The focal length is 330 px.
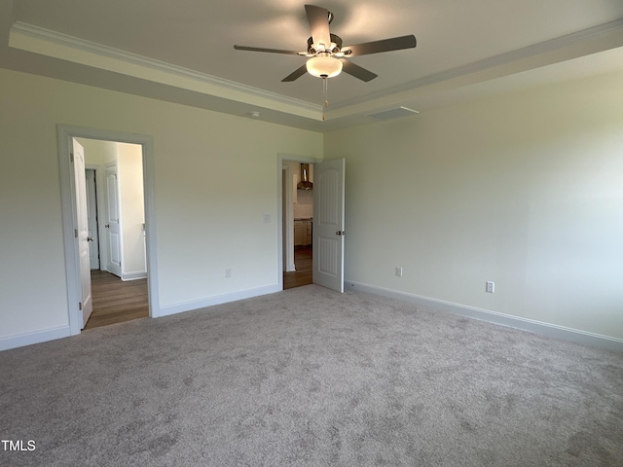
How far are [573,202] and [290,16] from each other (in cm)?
313

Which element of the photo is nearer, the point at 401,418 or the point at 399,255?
the point at 401,418

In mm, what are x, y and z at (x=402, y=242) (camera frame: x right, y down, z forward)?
(1286, 131, 4699)

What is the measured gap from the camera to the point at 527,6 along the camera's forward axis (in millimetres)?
2309

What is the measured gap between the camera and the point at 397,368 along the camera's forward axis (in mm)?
2787

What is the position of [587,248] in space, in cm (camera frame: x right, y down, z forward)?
(268, 15, 322)

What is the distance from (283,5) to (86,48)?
6.05 feet

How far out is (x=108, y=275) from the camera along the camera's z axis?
632cm

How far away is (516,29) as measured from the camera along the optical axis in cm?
262

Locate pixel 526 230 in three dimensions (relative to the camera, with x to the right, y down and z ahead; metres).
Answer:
(2.31, -0.04, 3.58)

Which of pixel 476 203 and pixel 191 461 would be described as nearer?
pixel 191 461

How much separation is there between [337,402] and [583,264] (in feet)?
9.17

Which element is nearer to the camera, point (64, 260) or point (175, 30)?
point (175, 30)

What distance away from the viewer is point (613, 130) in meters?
3.03

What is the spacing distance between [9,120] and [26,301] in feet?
5.57

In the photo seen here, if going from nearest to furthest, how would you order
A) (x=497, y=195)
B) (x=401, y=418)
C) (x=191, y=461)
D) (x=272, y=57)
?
(x=191, y=461), (x=401, y=418), (x=272, y=57), (x=497, y=195)

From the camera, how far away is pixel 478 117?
386 centimetres

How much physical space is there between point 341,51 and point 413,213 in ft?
8.97

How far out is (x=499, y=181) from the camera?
373 cm

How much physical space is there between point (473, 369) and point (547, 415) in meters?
0.63

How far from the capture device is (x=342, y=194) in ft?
16.8

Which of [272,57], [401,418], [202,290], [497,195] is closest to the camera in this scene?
[401,418]

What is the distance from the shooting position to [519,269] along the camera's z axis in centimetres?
365
